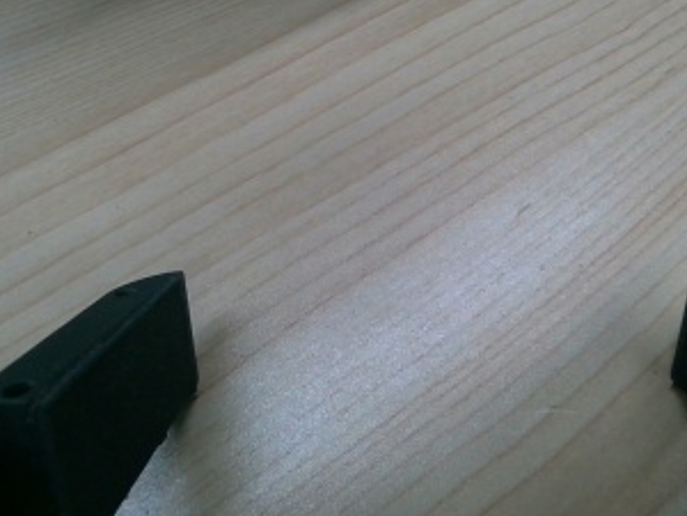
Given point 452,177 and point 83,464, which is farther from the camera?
point 452,177

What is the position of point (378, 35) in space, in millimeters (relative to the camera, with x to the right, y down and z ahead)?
(13, -79, 175)

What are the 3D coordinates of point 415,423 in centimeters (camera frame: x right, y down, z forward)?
(1.7, 3.8, 11.2)

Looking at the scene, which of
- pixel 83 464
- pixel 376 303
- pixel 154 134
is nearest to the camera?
pixel 83 464

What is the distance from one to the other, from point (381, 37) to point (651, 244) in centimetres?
11.2

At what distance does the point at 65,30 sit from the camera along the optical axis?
0.191 meters

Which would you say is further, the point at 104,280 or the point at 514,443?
the point at 104,280

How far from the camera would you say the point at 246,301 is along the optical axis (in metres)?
0.131

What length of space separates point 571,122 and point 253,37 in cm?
11.3

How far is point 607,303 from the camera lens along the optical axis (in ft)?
0.397

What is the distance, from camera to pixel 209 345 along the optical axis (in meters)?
0.126

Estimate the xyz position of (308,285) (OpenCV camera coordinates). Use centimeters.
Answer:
(-0.9, 0.7, 13.1)

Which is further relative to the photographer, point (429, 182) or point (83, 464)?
point (429, 182)

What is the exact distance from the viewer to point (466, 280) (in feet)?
0.419

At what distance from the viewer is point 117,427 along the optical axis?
7.4 centimetres

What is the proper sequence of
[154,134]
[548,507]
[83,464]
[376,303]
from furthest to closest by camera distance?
[154,134]
[376,303]
[548,507]
[83,464]

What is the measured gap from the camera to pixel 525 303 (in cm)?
12.3

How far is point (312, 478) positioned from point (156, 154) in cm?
10.6

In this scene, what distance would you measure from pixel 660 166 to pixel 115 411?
150mm

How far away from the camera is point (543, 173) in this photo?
14.2cm

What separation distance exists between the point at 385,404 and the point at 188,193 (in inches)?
3.27

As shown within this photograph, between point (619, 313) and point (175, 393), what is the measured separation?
10.4cm

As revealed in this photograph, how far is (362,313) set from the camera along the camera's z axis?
0.414 ft
